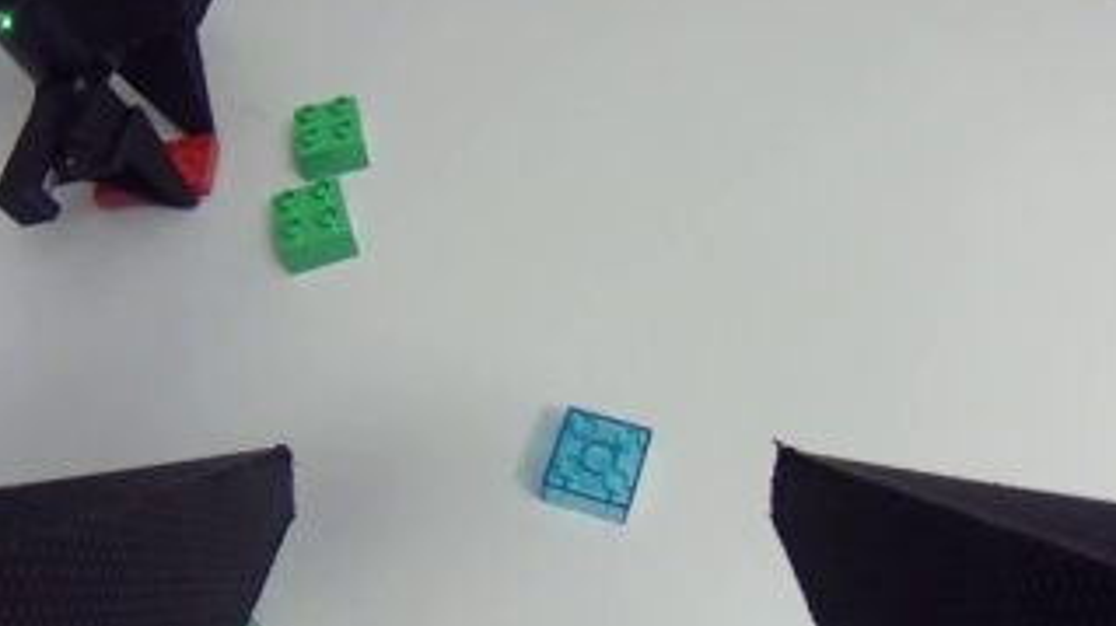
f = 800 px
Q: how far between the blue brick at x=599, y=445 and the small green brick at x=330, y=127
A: Just about 0.192 metres.
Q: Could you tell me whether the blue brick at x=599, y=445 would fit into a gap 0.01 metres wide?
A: no
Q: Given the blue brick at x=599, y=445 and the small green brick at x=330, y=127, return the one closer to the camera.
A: The blue brick is closest.
